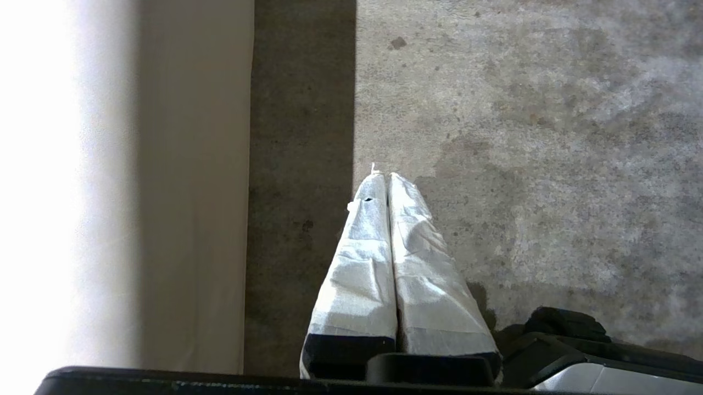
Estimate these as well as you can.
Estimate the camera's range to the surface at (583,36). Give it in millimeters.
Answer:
Approximately 584 mm.
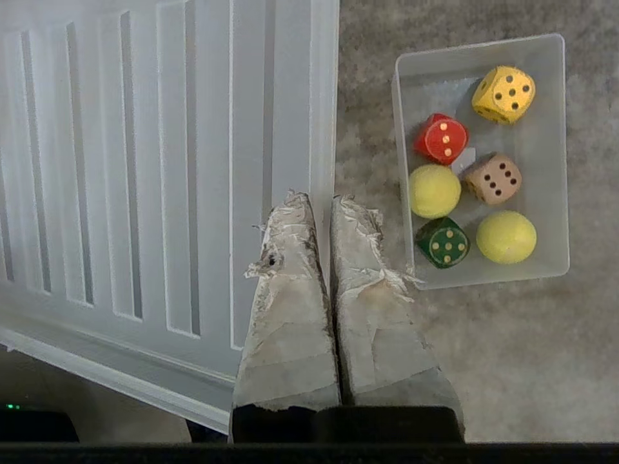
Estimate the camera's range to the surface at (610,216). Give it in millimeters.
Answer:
Approximately 567 mm.
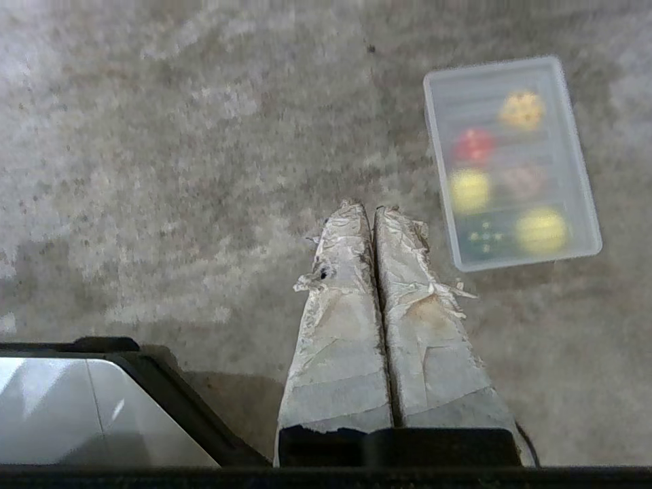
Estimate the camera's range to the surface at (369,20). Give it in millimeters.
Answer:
Approximately 696 mm.
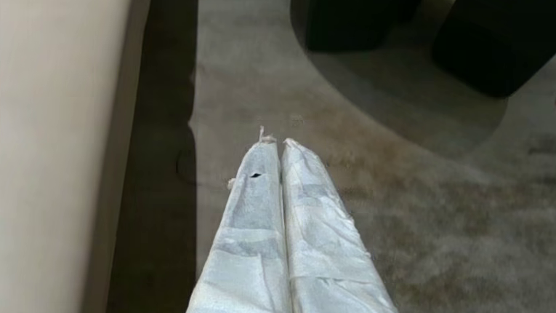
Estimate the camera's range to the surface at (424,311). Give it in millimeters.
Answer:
Approximately 845 mm.
